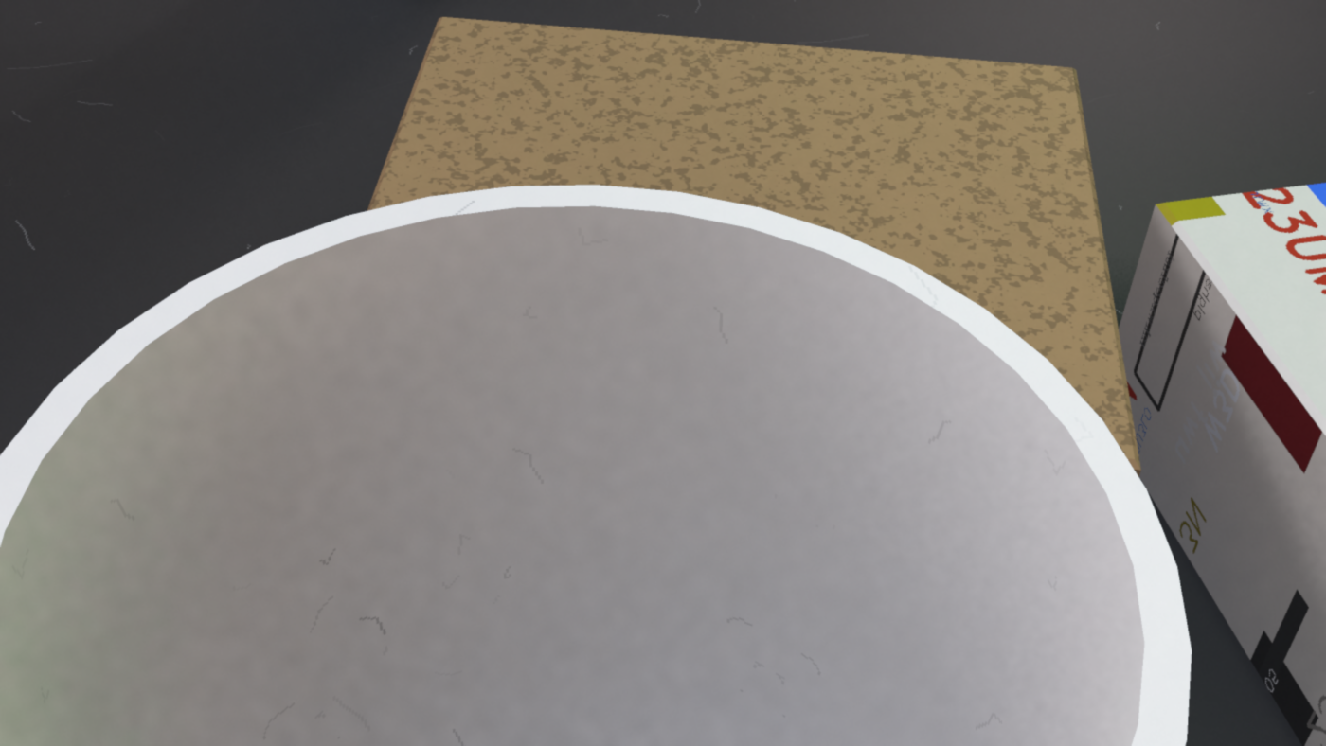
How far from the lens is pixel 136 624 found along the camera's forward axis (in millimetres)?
131

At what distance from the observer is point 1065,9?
34.9 centimetres

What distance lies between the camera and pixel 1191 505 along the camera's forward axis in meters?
0.234

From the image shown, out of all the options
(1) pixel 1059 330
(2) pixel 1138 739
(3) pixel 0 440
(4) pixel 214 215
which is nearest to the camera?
(2) pixel 1138 739

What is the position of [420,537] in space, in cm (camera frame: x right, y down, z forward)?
(-2.3, 1.6, 15.7)

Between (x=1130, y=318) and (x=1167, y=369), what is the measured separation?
0.47 inches

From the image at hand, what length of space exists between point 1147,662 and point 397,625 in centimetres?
7.8

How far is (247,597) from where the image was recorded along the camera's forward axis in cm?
14.5

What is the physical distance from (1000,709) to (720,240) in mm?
45

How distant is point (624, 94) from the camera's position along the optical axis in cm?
23.3

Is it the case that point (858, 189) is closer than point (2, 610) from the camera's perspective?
No

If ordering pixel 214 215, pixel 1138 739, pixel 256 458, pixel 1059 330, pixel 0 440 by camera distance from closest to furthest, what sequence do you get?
pixel 1138 739 < pixel 256 458 < pixel 1059 330 < pixel 0 440 < pixel 214 215

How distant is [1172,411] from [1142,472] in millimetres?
15

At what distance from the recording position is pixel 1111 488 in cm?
11.9

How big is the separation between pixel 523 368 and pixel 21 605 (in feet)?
0.167

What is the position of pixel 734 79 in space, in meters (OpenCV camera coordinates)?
(0.010, -0.042, 0.236)

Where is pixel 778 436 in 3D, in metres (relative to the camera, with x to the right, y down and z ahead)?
(0.010, 0.006, 0.149)

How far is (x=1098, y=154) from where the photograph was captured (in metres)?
0.311

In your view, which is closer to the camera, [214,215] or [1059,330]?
[1059,330]

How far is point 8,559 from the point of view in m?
0.112

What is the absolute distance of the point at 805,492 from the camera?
15.1 centimetres

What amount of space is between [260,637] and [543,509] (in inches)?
1.14

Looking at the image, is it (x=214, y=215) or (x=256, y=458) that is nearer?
(x=256, y=458)
